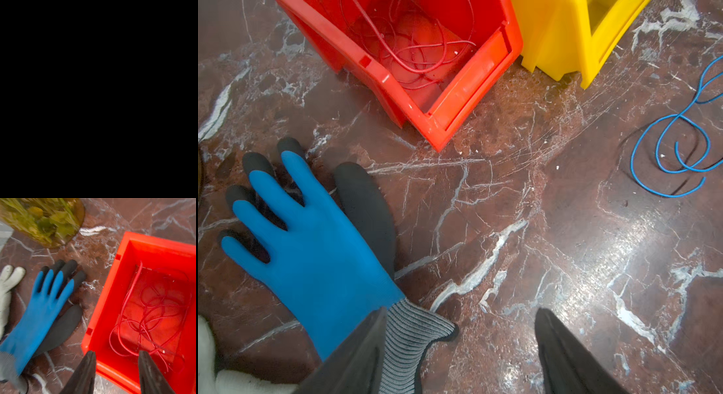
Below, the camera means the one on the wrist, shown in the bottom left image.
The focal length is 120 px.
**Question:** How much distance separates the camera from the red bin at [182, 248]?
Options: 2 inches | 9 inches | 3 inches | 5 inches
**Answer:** 5 inches

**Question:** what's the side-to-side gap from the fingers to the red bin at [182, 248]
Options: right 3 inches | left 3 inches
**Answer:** right 3 inches

